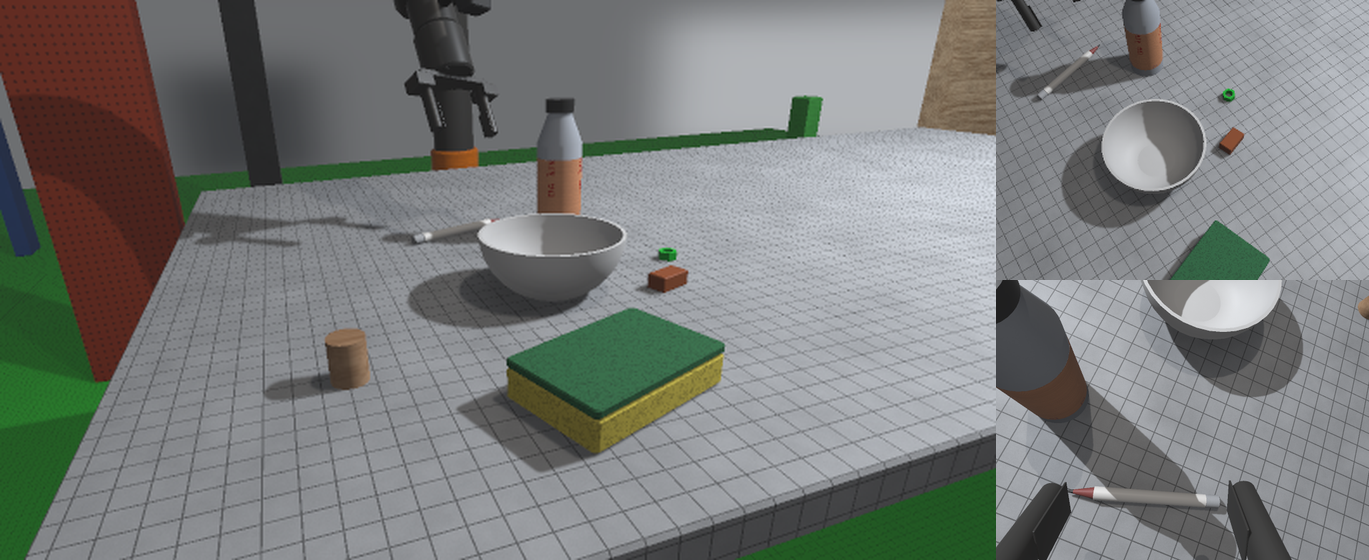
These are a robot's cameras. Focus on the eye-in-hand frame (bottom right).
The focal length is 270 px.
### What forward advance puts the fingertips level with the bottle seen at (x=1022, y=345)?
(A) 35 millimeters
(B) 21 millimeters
B

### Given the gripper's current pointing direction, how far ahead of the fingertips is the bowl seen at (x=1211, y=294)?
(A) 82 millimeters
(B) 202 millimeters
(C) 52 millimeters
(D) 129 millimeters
B

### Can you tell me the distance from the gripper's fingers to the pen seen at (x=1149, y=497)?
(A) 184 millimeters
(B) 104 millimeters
B

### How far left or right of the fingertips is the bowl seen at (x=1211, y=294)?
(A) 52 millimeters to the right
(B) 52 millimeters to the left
A

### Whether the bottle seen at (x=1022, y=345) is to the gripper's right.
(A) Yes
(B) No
B

